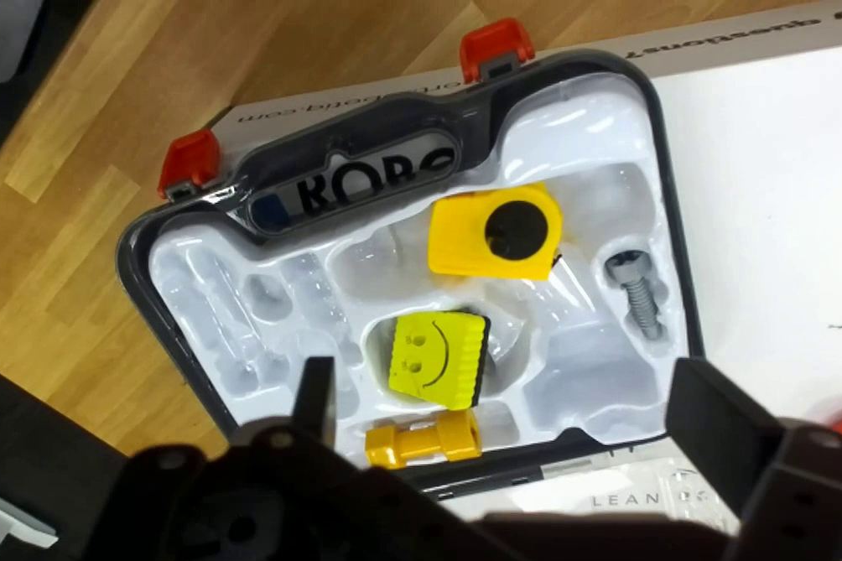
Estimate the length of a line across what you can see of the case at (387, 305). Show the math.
True span ≈ 28.4 cm
Edges: (173, 359), (681, 233)
Span in pixels = √((681 − 173)² + (359 − 233)²) = 523 px
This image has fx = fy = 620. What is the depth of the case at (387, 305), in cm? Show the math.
Depth = focal length × true span ÷ span in pixels = 620 × 28.4 ÷ 523 = 33.7 cm
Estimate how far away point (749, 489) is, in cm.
12.7
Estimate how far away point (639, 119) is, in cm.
25.8
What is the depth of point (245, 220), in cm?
31.0
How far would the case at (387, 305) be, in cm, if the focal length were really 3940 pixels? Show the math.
Depth = focal length × true span ÷ span in pixels = 3940 × 28.4 ÷ 523 = 214.0 cm
